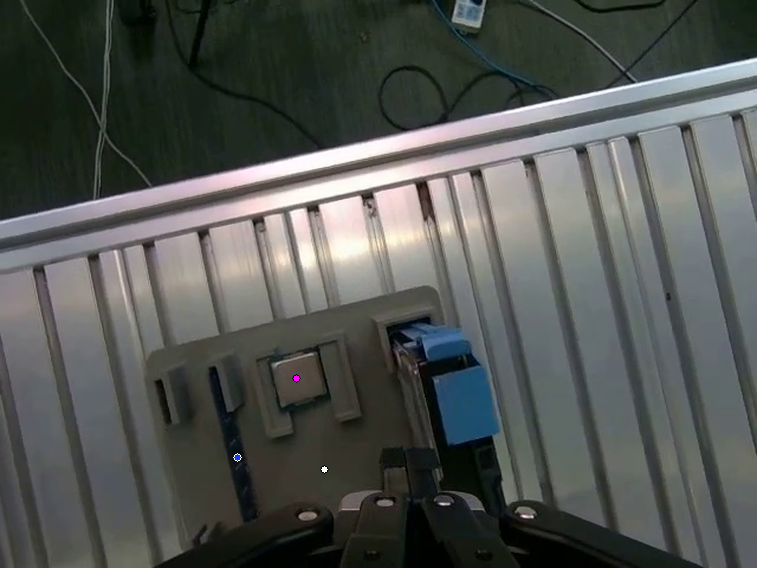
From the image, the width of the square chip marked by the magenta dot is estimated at three centimetres.
